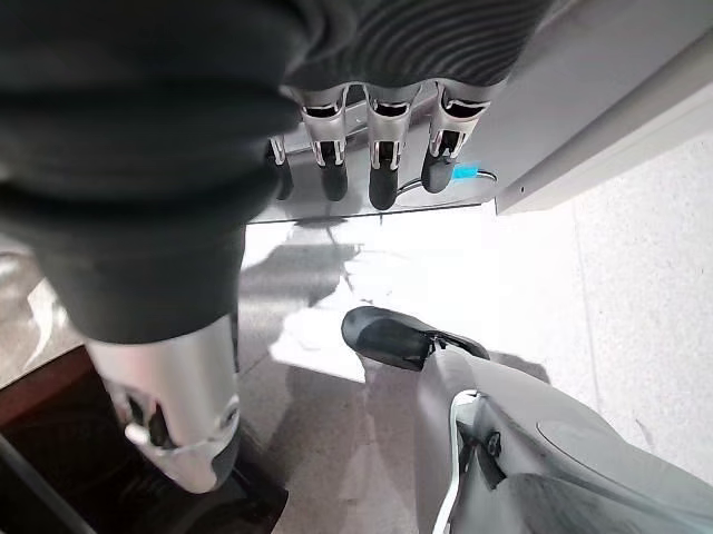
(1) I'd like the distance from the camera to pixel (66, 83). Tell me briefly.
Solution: 1.6 inches.
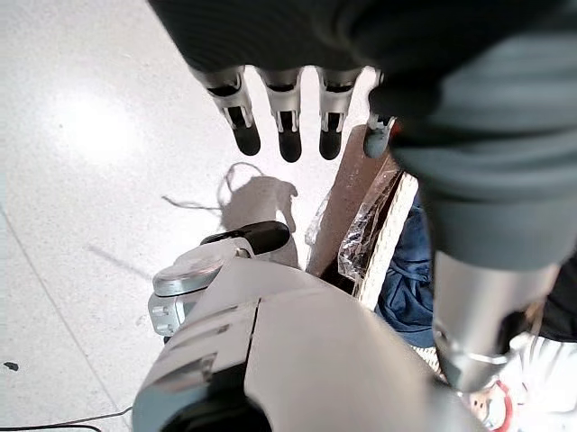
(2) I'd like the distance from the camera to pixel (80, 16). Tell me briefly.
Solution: 21.4 inches.
